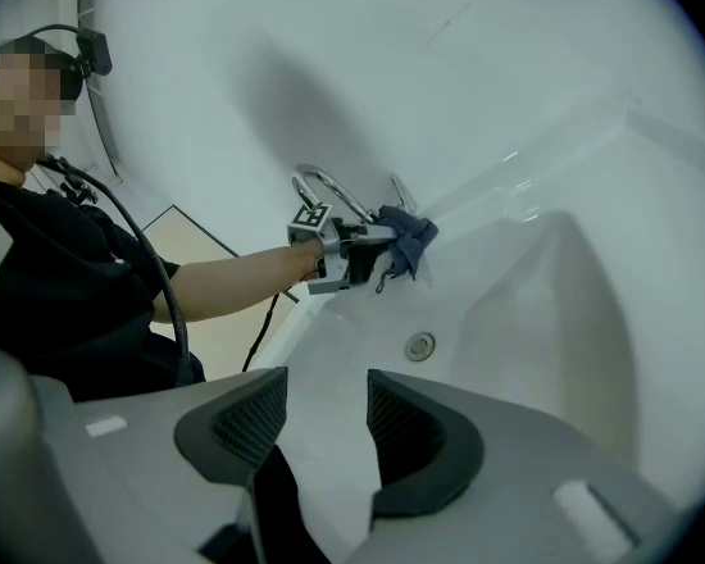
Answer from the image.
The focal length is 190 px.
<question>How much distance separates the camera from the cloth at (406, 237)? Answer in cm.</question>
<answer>34.2 centimetres</answer>
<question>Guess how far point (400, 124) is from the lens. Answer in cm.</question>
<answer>28.1 centimetres</answer>
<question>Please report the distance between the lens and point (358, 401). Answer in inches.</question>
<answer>15.0 inches</answer>
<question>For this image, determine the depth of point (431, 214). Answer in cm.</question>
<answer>36.8 centimetres</answer>
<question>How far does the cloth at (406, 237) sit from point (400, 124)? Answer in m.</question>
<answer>0.204 metres</answer>
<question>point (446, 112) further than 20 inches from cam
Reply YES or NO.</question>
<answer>NO</answer>
